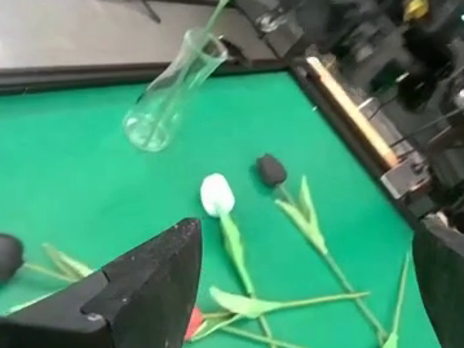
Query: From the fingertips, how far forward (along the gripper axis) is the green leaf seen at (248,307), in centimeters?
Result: Close to 24 cm.
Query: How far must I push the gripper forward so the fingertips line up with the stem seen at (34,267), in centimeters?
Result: The stem seen at (34,267): 19 cm.
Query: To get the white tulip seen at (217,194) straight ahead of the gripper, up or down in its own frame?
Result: Move down.
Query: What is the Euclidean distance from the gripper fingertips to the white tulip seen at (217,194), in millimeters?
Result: About 378 mm straight-line.
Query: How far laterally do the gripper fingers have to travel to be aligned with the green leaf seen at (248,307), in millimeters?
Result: I'd say 19 mm to the left.
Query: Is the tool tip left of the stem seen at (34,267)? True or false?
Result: False.
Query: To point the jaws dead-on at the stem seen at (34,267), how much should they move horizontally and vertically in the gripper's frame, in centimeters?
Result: The gripper should go 19 cm to the left and 14 cm down.
